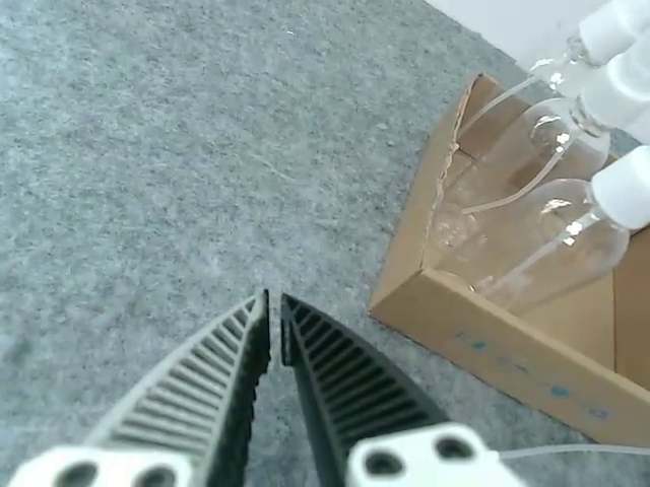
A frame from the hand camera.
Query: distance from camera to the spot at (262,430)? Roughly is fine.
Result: 0.17m.
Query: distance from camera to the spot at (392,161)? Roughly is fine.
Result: 0.25m.
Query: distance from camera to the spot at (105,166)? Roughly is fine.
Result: 0.20m.
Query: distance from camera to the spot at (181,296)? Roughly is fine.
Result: 0.18m.
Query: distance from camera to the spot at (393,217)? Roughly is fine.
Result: 0.23m.
